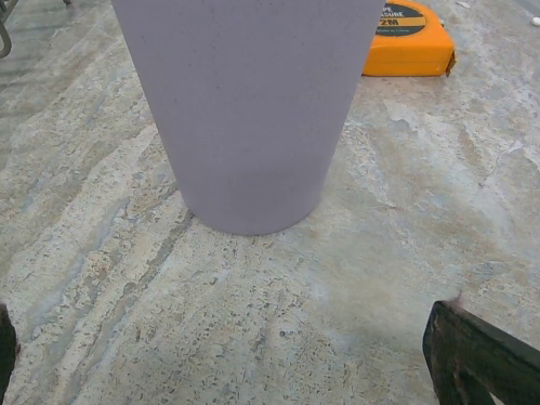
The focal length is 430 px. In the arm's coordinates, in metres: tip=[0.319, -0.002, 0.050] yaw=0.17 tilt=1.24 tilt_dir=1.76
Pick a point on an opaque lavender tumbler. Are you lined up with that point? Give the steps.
Opaque lavender tumbler: at (249, 63)
Spot straight below the gripper: (229, 393)
Error right in the image ≈ 0.010 m
Error up in the image ≈ 0.047 m
Image right, in the arm's axes = (cos(yaw), sin(yaw)) = (cos(0.17), sin(0.17)) = (0.986, 0.169)
Image up, in the arm's axes = (-sin(yaw), cos(yaw)) = (-0.169, 0.986)
Move = error right × image right + error up × image up = 0.010 × (0.986, 0.169) + 0.047 × (-0.169, 0.986) = (0.002, 0.048) m
New position = tip + move = (0.319, -0.002) + (0.002, 0.048) = (0.321, 0.046) m
Distance to move = √(0.002² + 0.048²) = 0.048 m
Lined up (within 0.02 m)? 0.048 ≥ 0.02, so no
